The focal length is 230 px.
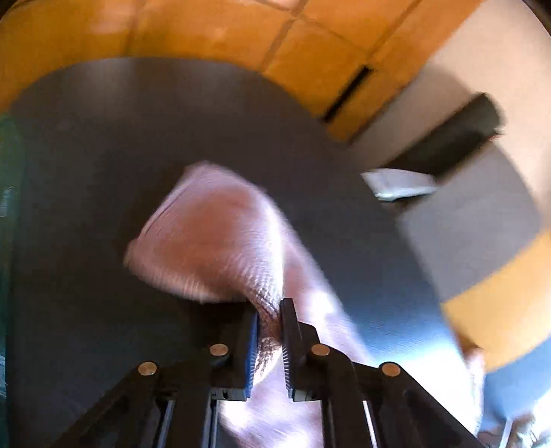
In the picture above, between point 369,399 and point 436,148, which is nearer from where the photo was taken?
point 369,399

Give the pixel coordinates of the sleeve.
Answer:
(214,244)

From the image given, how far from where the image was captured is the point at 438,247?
62.5 centimetres

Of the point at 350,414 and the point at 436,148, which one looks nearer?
the point at 350,414

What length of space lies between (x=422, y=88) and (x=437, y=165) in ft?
1.24

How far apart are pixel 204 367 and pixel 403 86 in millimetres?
1088

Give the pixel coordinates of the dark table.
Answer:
(123, 130)

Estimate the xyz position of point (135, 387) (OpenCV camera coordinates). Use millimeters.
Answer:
(-43, 49, 48)

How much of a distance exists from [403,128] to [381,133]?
10.9 cm

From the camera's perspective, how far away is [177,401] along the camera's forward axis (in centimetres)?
4.5

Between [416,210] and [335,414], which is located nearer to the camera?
[335,414]

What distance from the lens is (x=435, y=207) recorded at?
61.5cm

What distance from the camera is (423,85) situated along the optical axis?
683 mm

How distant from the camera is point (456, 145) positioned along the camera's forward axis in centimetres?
56.0

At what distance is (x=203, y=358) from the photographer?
6.6cm

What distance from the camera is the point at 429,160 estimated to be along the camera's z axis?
634 mm

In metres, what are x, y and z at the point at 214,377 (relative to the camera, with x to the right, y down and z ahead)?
(-0.020, 0.049, 0.061)

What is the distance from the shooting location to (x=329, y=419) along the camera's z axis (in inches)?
1.74

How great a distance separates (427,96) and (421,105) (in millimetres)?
51
